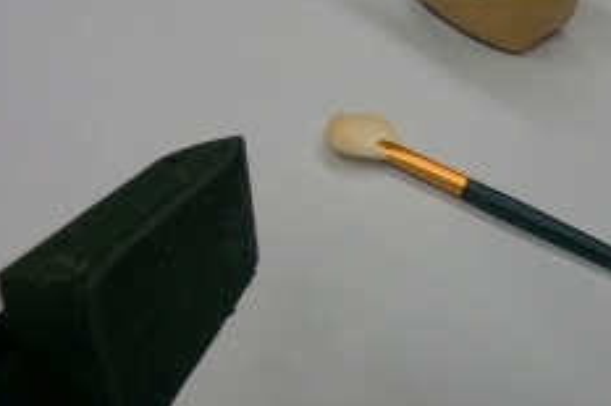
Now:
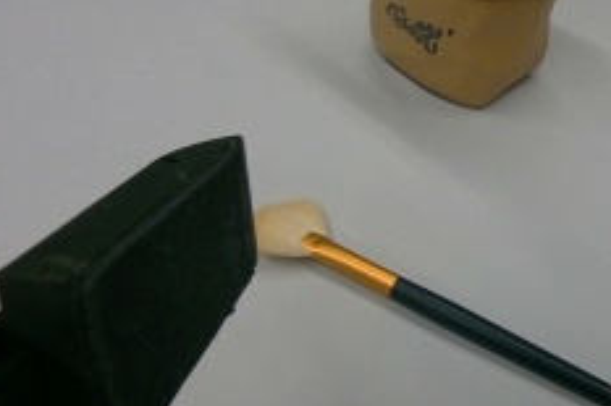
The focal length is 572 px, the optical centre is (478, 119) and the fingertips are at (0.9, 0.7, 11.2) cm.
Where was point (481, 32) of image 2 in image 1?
out of view
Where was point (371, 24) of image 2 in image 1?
out of view
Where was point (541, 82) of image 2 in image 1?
[569, 37]
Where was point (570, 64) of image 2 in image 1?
[592, 24]
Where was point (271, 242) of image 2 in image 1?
[350, 143]
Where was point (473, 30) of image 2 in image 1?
out of view
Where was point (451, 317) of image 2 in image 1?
[521, 214]
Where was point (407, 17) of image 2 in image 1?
out of view
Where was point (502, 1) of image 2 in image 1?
out of view
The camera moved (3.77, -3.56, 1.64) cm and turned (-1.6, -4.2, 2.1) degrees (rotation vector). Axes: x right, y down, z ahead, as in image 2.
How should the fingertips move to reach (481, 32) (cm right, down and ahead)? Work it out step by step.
Match in image 1: out of view, so can't triangulate
Estimated depth ≈ 23.0 cm
Right of the camera = (x - centre x) * depth / focal length = (481 - 478) * 23.0 / 572 = 0.1 cm
Down from the camera = (y - centre y) * depth / focal length = (32 - 119) * 23.0 / 572 = -3.5 cm
Offset = (right, down, depth) - fingertips = (0.1, -3.5, 23.0) - (0.9, 0.7, 11.2) = (-0.8, -4.2, 11.8) cm
If I closed now, would that point be between the fingertips? no
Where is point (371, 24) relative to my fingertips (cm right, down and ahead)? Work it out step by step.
Match in image 1: out of view, so can't triangulate
Estimated depth ≈ 27.0 cm
Right of the camera = (x - centre x) * depth / focal length = (371 - 478) * 27.0 / 572 = -5.1 cm
Down from the camera = (y - centre y) * depth / focal length = (24 - 119) * 27.0 / 572 = -4.5 cm
Offset = (right, down, depth) - fingertips = (-5.1, -4.5, 27.0) - (0.9, 0.7, 11.2) = (-6.0, -5.2, 15.8) cm
If I closed now, would that point be between the fingertips? no
